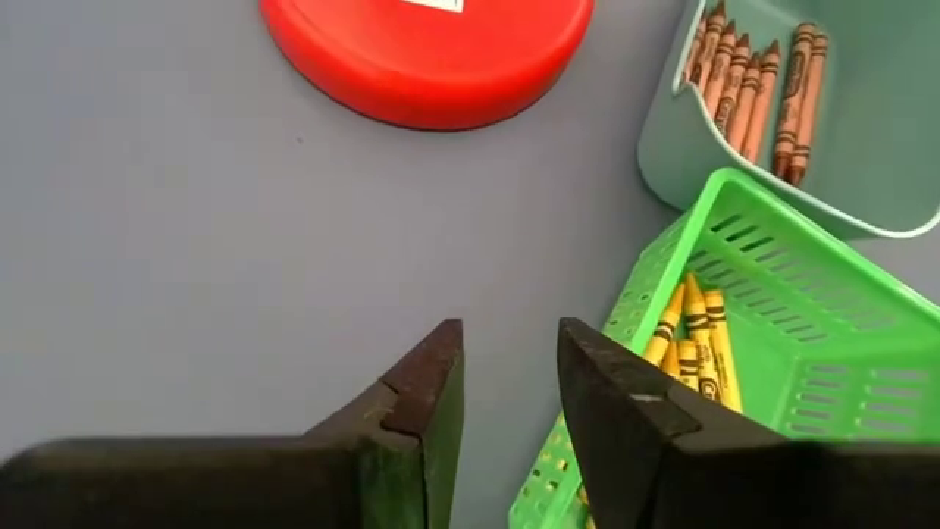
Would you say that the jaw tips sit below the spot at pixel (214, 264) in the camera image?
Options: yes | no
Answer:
yes
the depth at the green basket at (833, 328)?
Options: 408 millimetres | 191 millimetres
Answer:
191 millimetres
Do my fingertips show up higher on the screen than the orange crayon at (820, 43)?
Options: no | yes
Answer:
no
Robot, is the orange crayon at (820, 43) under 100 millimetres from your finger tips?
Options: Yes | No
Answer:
No
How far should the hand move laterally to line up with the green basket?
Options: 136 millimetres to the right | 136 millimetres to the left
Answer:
136 millimetres to the right
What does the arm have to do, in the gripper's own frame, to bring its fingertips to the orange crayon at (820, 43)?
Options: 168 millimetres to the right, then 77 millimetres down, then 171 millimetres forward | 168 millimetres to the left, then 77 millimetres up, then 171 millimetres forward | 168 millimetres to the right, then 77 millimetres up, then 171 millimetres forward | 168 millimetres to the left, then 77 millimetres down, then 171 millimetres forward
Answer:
168 millimetres to the right, then 77 millimetres up, then 171 millimetres forward
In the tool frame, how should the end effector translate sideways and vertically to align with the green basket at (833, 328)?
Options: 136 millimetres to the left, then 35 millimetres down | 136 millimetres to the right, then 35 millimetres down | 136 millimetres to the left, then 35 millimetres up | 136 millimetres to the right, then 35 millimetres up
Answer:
136 millimetres to the right, then 35 millimetres down
